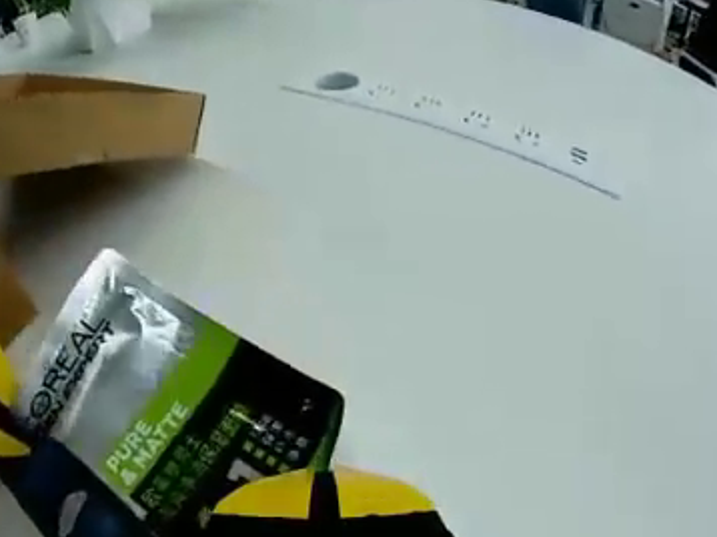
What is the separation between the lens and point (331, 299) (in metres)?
0.188

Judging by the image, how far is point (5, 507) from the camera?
0.351ft

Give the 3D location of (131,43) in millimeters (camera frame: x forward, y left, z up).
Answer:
(514, 340, 353)

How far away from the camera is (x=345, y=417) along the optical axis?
150 mm

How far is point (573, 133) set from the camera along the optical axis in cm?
30.8

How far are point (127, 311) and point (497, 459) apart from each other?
159mm

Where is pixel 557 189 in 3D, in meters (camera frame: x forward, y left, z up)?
(0.252, -0.131, 0.052)

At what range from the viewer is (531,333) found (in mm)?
177

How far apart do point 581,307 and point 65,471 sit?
0.797ft

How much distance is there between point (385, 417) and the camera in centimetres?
15.1

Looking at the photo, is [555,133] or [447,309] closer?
[447,309]

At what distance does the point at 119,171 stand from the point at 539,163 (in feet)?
0.977

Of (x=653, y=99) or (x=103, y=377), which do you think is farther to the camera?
(x=653, y=99)

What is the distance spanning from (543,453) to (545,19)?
769mm

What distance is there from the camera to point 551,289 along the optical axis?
194 millimetres

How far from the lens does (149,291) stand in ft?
0.527

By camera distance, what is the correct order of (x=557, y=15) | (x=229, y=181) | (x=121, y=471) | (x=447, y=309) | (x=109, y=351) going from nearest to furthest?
(x=121, y=471) < (x=109, y=351) < (x=447, y=309) < (x=229, y=181) < (x=557, y=15)

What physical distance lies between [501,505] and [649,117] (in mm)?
433

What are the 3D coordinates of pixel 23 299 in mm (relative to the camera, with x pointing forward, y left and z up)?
(165, 170, -14)

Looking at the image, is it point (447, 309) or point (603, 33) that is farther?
point (603, 33)

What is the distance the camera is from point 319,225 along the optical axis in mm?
221

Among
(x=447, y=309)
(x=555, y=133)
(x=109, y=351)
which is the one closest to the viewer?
(x=109, y=351)

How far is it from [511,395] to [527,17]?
713 mm
